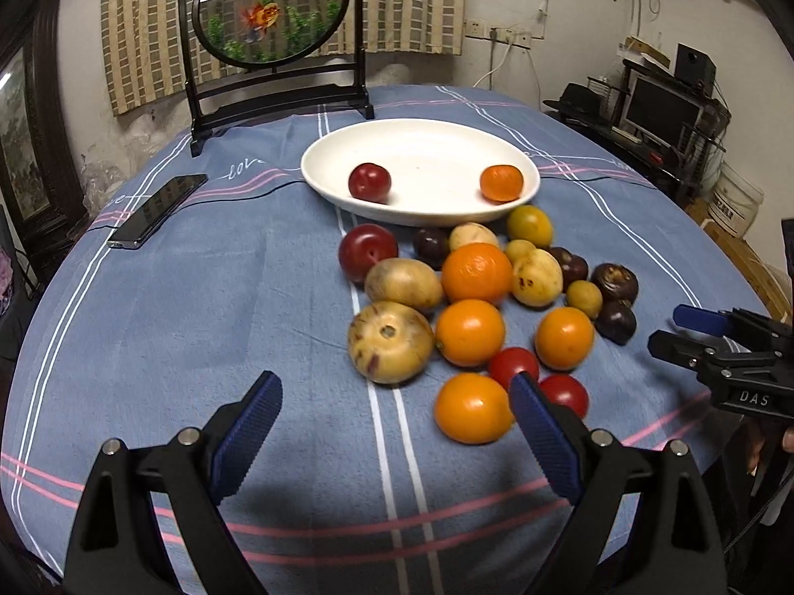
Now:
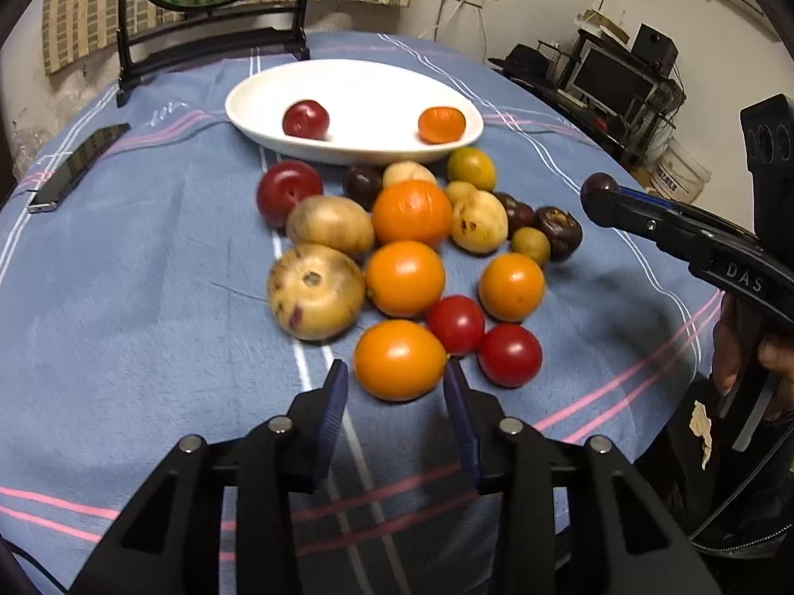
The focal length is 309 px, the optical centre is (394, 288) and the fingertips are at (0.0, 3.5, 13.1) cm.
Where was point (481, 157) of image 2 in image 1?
[538, 215]
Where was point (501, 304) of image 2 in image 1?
[553, 354]
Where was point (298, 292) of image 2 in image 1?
[375, 343]
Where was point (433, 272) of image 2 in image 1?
[495, 327]
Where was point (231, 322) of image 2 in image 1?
[313, 366]
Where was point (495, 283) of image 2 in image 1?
[549, 335]
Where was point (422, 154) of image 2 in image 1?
[483, 215]
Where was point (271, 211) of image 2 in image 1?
[351, 269]
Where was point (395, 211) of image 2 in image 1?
[463, 272]
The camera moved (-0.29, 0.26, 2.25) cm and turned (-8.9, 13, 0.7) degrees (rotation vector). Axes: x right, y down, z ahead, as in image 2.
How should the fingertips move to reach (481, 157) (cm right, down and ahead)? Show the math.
Match in image 1: (538, 215)
Lens distortion: too large to triangulate
Depth ≈ 21.5 cm
Right of the camera ≈ 6.7 cm
Down from the camera ≈ -10.0 cm
From the fingertips = (right, down, depth) - fingertips = (6.7, -10.0, 21.5) - (0.0, 3.5, 13.1) = (6.7, -13.5, 8.4) cm
Is that point where the fingertips would close? no
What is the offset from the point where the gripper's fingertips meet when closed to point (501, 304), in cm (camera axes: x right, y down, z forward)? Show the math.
Match in image 1: (553, 354)
Lens distortion: too large to triangulate
Depth ≈ 15.3 cm
Right of the camera ≈ 5.5 cm
Down from the camera ≈ 0.8 cm
From the fingertips = (right, down, depth) - fingertips = (5.5, 0.8, 15.3) - (0.0, 3.5, 13.1) = (5.5, -2.7, 2.2) cm
Is that point where the fingertips would close? no
